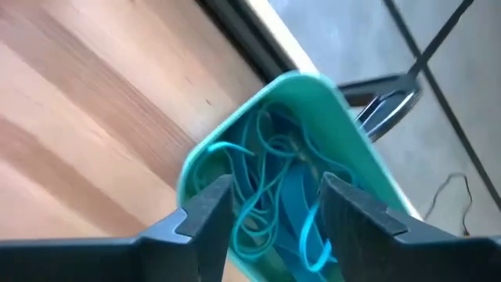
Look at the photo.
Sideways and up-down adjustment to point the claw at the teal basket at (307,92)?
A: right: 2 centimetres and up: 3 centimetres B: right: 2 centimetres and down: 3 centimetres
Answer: A
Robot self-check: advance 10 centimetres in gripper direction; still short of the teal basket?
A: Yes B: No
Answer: B
